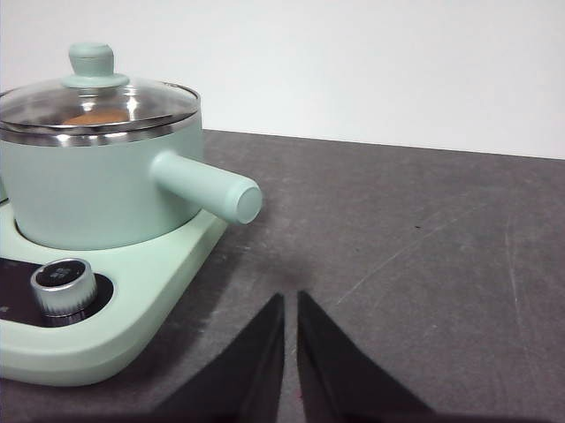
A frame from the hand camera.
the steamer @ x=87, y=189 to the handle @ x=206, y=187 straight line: 9cm.
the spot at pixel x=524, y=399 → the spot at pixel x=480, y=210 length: 28cm.
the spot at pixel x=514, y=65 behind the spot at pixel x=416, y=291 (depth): 27cm.
